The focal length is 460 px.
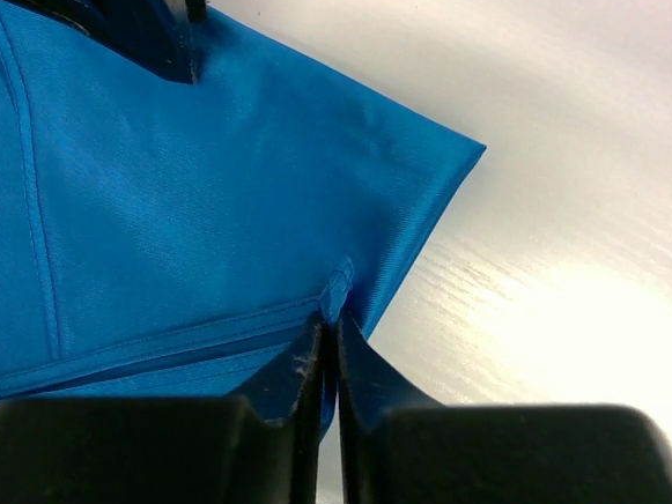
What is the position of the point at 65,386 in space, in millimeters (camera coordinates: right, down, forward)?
(-103, 51, 169)

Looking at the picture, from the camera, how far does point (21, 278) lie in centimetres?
17.7

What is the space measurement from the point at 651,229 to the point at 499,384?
0.076m

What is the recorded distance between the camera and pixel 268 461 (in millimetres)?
51

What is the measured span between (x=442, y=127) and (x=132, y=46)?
10.8 centimetres

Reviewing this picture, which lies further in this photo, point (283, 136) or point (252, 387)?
point (283, 136)

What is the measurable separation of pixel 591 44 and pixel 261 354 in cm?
16.5

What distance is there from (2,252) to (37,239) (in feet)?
0.053

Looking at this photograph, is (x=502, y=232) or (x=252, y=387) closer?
(x=252, y=387)

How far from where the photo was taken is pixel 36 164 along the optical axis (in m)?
0.183

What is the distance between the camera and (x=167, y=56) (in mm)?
149

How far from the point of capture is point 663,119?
162 mm

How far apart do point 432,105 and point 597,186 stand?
0.066 metres

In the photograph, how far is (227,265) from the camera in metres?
0.166

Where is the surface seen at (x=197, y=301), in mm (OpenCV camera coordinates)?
(-51, 18, 166)

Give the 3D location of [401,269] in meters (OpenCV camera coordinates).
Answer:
(0.023, 0.006, 0.160)

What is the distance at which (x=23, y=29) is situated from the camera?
7.50 inches

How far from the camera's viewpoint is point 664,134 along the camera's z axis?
0.162 meters

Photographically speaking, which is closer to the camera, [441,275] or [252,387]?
[252,387]

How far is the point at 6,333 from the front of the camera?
0.174 meters

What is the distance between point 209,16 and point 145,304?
0.117m
